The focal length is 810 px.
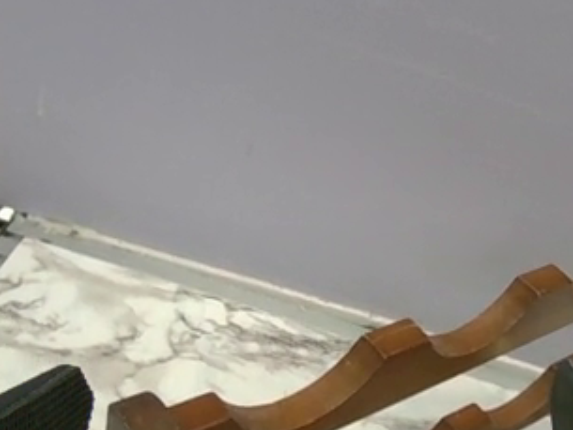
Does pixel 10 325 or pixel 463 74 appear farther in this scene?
pixel 10 325

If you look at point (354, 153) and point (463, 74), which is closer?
point (463, 74)

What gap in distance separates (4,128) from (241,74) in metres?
0.220

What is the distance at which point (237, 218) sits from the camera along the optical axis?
697 mm

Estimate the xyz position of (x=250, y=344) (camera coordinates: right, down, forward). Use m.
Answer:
(-0.028, 0.106, 0.663)

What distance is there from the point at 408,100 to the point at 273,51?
0.104 m

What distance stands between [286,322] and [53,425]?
0.564 meters

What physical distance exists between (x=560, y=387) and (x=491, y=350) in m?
0.237

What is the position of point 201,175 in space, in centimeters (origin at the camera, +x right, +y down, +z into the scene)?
(-6.7, -3.1, 68.0)

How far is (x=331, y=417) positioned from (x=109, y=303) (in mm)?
387

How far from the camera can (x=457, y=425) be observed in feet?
1.450

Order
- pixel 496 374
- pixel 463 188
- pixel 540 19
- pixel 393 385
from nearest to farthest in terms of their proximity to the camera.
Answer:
1. pixel 393 385
2. pixel 540 19
3. pixel 463 188
4. pixel 496 374

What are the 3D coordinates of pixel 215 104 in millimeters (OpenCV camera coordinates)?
(-53, -84, 640)

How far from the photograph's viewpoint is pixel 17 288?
0.663 metres

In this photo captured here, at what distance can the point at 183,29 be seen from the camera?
2.007ft

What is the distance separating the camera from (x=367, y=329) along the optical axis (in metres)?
0.705

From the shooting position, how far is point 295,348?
67.0 centimetres

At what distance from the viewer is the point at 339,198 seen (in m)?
0.660

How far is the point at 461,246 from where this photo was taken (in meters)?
0.658

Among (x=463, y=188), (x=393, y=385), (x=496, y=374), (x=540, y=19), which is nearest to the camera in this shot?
(x=393, y=385)

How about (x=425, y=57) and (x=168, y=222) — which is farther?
(x=168, y=222)

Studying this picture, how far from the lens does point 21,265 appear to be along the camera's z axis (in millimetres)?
685

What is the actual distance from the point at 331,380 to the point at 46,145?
1.495 ft
